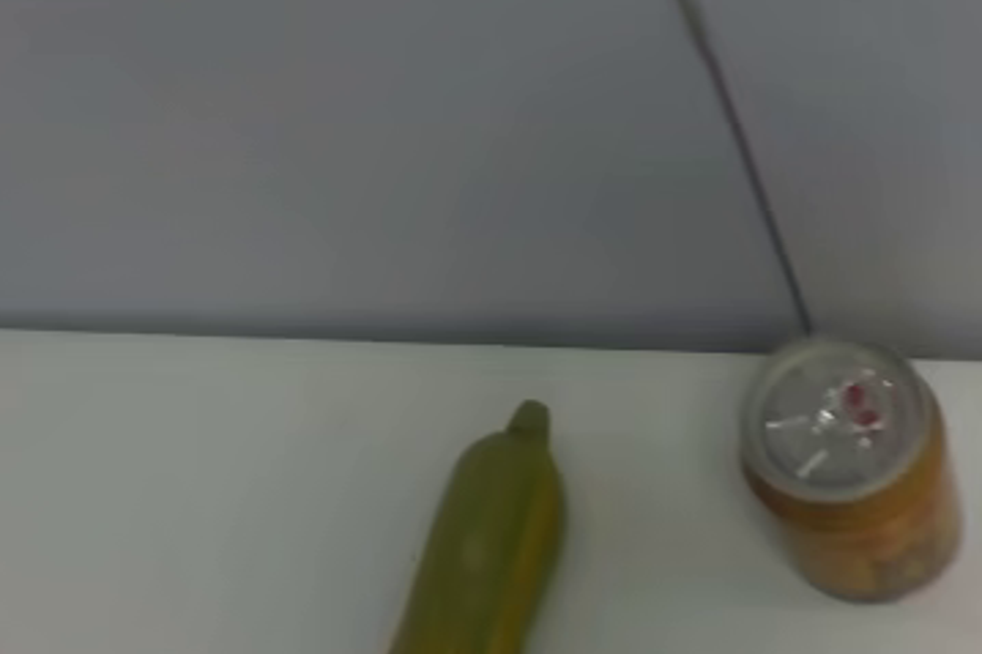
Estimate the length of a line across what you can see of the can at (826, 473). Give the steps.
Real size ≈ 6.0 cm
Edges: (754, 487), (947, 450)
Apparent size = √((947 - 754)² + (487 - 450)²) = 197 px
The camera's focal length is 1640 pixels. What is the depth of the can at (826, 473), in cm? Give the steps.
Distance = focal length · real size / apparent size = 1640 · 6.0 / 197 = 49.9 cm
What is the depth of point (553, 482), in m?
0.607
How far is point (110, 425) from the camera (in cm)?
73.3
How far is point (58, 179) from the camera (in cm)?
62.0
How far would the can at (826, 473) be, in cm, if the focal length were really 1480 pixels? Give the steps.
Distance = focal length · real size / apparent size = 1480 · 6.0 / 197 = 45.1 cm
